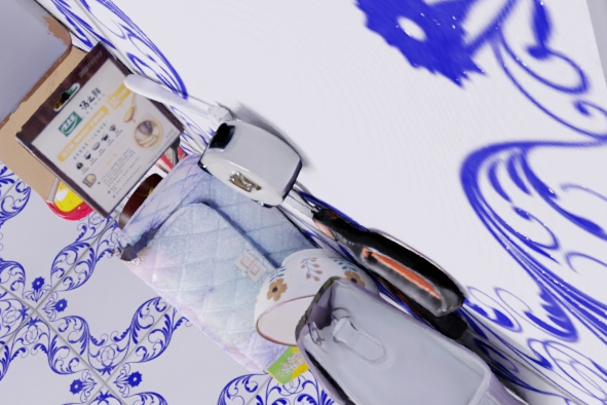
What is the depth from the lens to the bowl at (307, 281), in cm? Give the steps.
Edge pixels: (258, 333), (359, 268)
Actual span parallel to the image plane ≈ 10.6 cm
Span in the image = √((359 − 258)² + (333 − 268)²) = 120 px
Focal length ≈ 940 px
Depth = focal length × actual span ÷ span in the image = 940 × 10.6 ÷ 120 = 83.0 cm
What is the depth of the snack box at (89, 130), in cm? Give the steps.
Edge pixels: (129, 69), (43, 163)
Actual span parallel to the image plane ≈ 11.5 cm
Span in the image = √((129 − 43)² + (163 − 69)²) = 127 px
Depth = focal length × actual span ÷ span in the image = 940 × 11.5 ÷ 127 = 85.1 cm
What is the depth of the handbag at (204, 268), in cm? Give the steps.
Edge pixels: (127, 221), (304, 370)
Actual span parallel to the image plane ≈ 21.7 cm
Span in the image = √((304 − 127)² + (370 − 221)²) = 231 px
Depth = focal length × actual span ÷ span in the image = 940 × 21.7 ÷ 231 = 88.3 cm
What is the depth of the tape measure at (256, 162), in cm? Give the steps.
Edge pixels: (212, 137), (294, 184)
Actual span parallel to the image plane ≈ 6.5 cm
Span in the image = √((294 − 212)² + (184 − 137)²) = 95 px
Depth = focal length × actual span ÷ span in the image = 940 × 6.5 ÷ 95 = 64.3 cm
